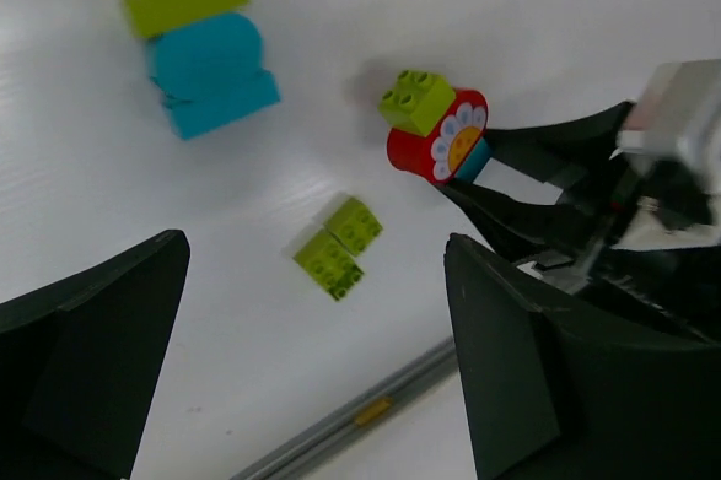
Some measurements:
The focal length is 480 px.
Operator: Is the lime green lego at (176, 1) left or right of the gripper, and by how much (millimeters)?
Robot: In the left-right direction, the lime green lego at (176, 1) is displaced from the claw by 73 mm to the left.
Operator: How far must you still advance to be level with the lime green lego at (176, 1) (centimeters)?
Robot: The approach-axis offset between the TCP and the lime green lego at (176, 1) is 14.7 cm.
